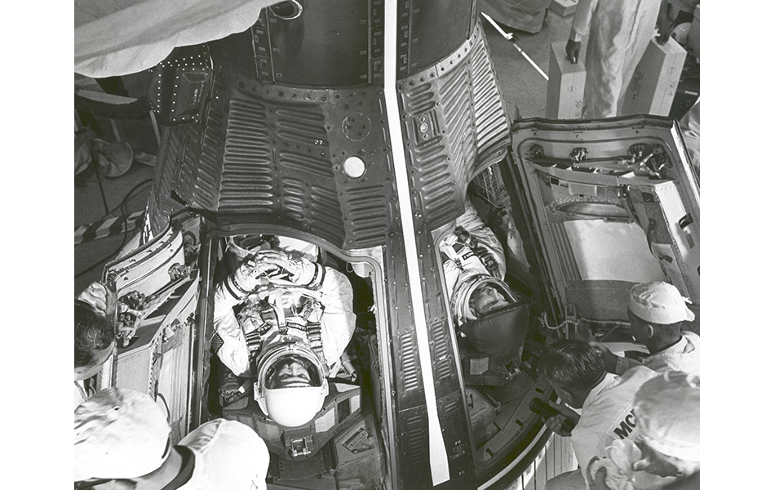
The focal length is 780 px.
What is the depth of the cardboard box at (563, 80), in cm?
244.3
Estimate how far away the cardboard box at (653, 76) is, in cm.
240.8
